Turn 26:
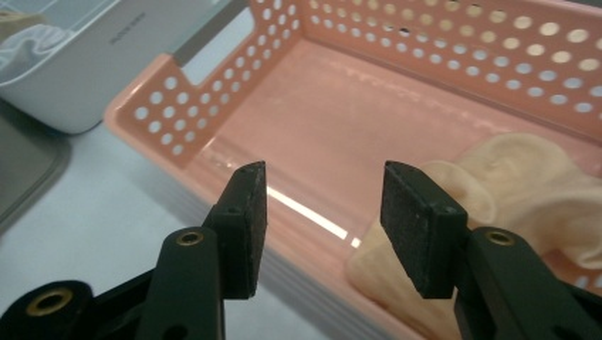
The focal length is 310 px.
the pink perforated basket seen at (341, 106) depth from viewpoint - 27 centimeters
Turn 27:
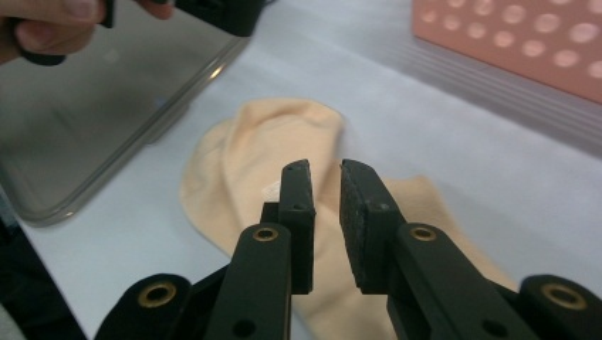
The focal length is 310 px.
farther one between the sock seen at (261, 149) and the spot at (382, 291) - The sock seen at (261, 149)
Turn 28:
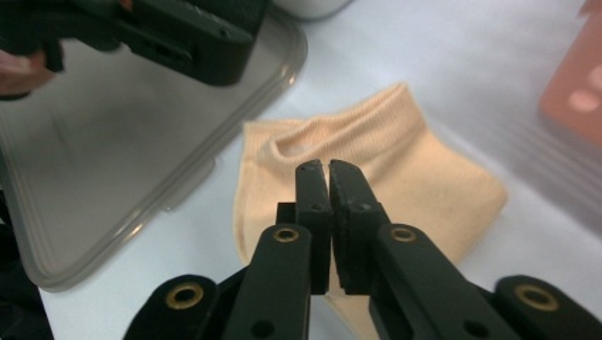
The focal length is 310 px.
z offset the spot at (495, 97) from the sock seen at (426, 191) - 4 centimeters
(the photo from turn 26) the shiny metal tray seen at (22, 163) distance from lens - 30 centimeters
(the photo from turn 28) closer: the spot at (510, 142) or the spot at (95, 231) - The spot at (510, 142)
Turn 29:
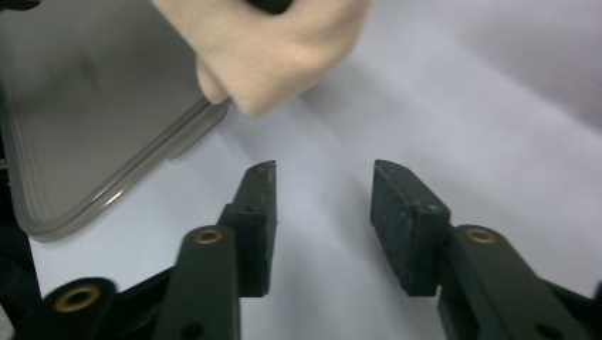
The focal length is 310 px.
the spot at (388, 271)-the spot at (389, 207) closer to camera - The spot at (389, 207)
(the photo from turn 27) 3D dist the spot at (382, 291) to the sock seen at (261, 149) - 12 centimeters
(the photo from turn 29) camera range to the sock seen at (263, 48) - 10 centimeters
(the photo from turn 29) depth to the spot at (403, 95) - 14 centimeters
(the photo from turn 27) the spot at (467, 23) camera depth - 17 centimeters
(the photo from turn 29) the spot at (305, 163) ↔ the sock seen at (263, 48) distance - 6 centimeters
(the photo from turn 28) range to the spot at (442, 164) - 11 centimeters
